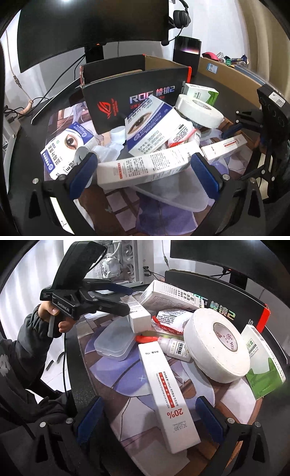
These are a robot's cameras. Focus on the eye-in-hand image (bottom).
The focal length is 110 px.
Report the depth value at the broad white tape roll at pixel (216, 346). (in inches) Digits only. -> 3.7
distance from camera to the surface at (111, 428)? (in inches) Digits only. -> 4.1
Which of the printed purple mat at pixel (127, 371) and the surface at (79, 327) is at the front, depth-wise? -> printed purple mat at pixel (127, 371)
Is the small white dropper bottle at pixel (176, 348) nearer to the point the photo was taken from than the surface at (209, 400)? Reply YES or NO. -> NO
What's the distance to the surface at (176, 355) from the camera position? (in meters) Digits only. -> 0.149
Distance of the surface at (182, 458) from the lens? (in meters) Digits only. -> 0.081
